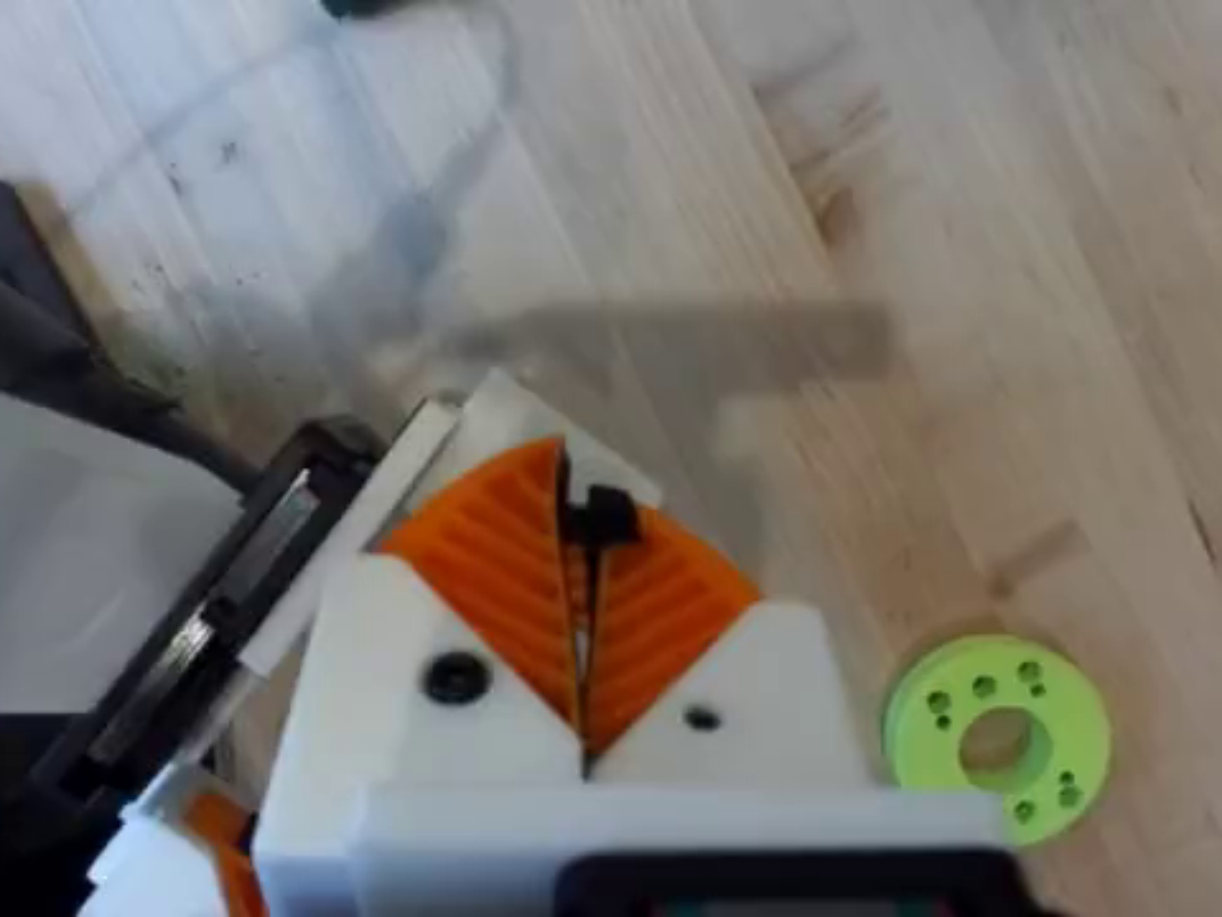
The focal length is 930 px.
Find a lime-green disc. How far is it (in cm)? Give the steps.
Location: (989, 673)
Opposite edges: (902, 680), (1101, 782)
Size in the image = √((1101 − 902)² + (782 − 680)²) = 224 px
Real size ≈ 9.1 cm
Depth = focal length × real size ÷ size in the image = 930 × 9.1 ÷ 224 = 37.8 cm
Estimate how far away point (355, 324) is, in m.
0.389
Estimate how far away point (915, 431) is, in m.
0.388
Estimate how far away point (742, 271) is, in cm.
38.2
